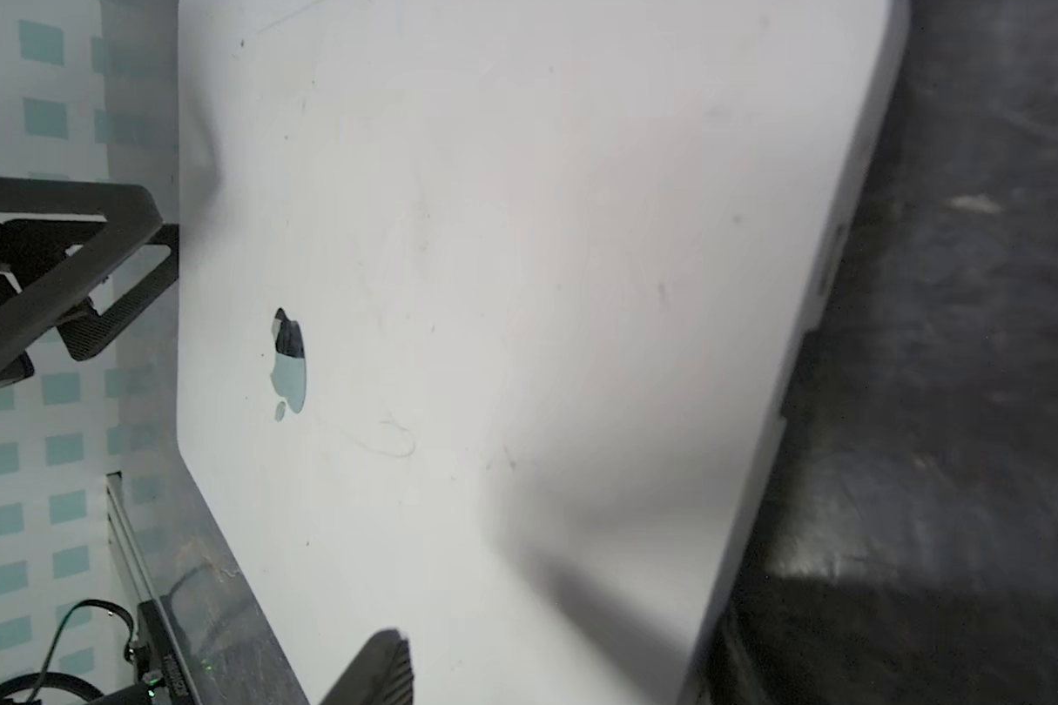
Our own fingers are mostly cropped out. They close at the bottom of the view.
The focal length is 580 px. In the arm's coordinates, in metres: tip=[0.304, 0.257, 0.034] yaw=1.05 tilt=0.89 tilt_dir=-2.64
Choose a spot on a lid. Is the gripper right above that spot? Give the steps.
Lid: at (542, 245)
Where the gripper would land: (613, 642)
Error right in the picture ~ -0.009 m
Error up in the picture ~ 0.066 m
Picture right, in the arm's axes = (cos(yaw), sin(yaw)) = (cos(1.05), sin(1.05)) = (0.498, 0.867)
Picture up, in the arm's axes = (-sin(yaw), cos(yaw)) = (-0.867, 0.498)
Move = error right * picture right + error up * picture up = -0.009 * (0.498, 0.867) + 0.066 * (-0.867, 0.498) = (-0.062, 0.025) m
New position = tip + move = (0.304, 0.257) + (-0.062, 0.025) = (0.242, 0.282) m
Distance to move = sqrt((-0.062)**2 + 0.025**2) = 0.067 m
Lined up (within 0.02 m)? 0.067 >= 0.02, so no
